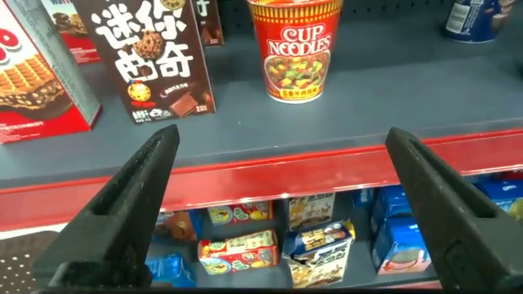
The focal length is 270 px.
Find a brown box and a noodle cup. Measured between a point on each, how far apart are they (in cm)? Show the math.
Brown box: pixel (152, 61), depth ≈ 21.3 cm
Noodle cup: pixel (296, 49), depth ≈ 21.5 cm
Offset across the image ≈ 11.6 cm
Depth offset = 21.5 - 21.3 = 0.2 cm
Distance = sqrt(offset across the image^2 + depth offset^2) = sqrt(11.6^2 + 0.2^2) = 11.6 cm
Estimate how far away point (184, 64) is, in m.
0.219
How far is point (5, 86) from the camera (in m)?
0.208
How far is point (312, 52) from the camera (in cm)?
21.9
